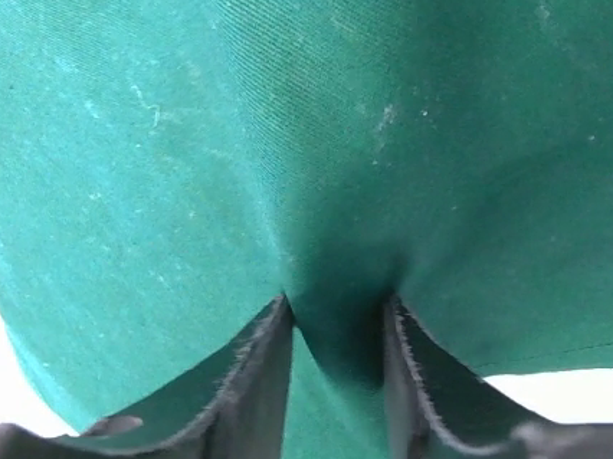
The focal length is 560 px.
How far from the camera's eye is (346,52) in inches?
4.05

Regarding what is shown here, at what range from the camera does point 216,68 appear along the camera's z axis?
0.130 m

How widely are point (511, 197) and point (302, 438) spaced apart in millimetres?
96

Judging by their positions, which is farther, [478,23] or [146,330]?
[146,330]

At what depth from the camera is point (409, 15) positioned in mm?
99

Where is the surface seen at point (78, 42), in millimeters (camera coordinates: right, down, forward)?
(-57, -47, 145)

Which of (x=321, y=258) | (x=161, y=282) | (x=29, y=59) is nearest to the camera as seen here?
(x=321, y=258)

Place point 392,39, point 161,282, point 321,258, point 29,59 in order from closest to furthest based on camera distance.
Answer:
point 392,39 < point 321,258 < point 29,59 < point 161,282

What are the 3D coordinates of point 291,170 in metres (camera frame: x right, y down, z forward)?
(-0.003, -0.012, 0.115)

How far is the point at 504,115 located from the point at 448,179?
18 millimetres

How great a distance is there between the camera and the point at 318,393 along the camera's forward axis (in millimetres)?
160

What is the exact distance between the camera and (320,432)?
16.9cm

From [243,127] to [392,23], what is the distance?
0.124ft

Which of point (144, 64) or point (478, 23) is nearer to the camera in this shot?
point (478, 23)

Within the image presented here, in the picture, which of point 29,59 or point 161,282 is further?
point 161,282

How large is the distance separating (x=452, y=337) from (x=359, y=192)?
0.203 ft

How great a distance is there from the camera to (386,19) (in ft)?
0.325

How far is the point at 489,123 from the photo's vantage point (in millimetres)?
117

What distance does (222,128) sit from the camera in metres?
0.140

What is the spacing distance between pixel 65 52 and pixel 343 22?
0.083 m

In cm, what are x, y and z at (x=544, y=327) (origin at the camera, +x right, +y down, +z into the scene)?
(6.9, 2.9, 15.7)

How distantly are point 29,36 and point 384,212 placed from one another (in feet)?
0.336

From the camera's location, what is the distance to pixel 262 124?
11.3cm
